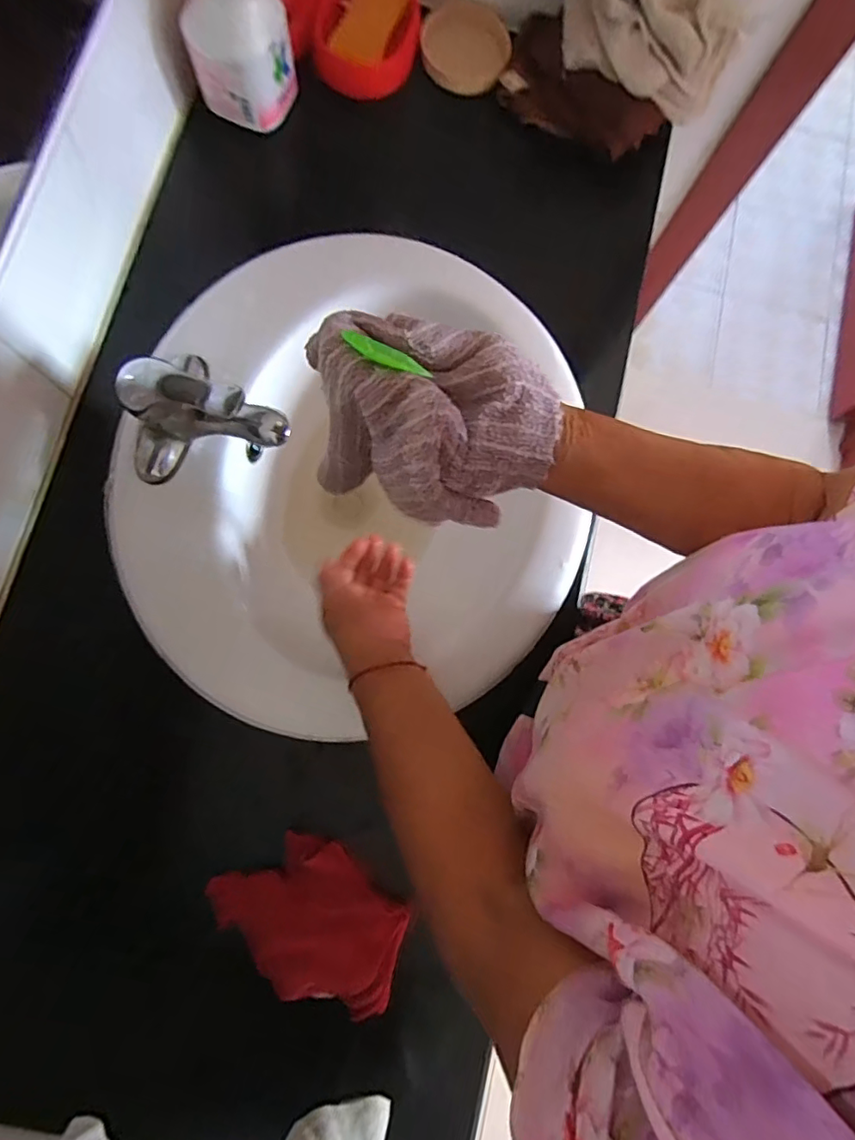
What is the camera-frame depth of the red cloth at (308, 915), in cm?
46.4
